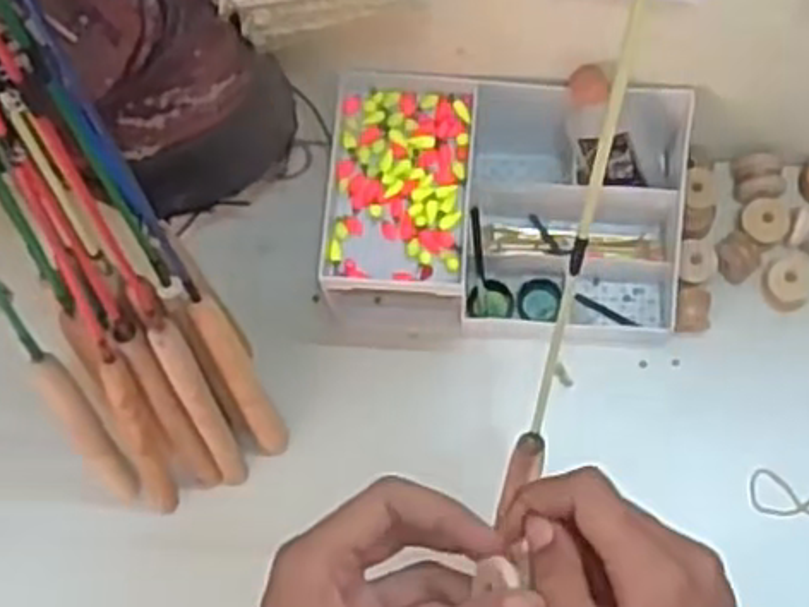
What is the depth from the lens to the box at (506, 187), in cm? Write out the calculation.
Opposite edges: (324, 205), (683, 205)
True size across the view ≈ 24.0 cm
Size in the image = 683 − 324 = 359 px
Focal length ≈ 1110 px
Depth = focal length × true size ÷ size in the image = 1110 × 24.0 ÷ 359 = 74.2 cm
